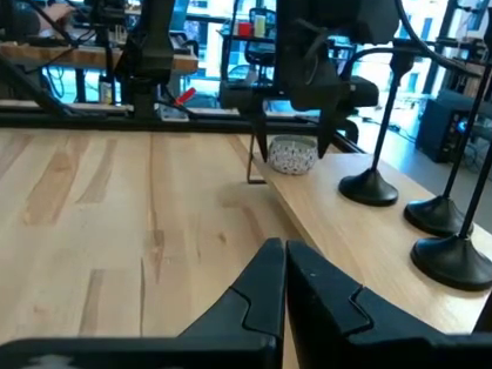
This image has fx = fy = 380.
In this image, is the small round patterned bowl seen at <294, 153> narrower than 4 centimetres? no
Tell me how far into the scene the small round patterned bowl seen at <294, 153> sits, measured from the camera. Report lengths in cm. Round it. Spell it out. forty-six centimetres
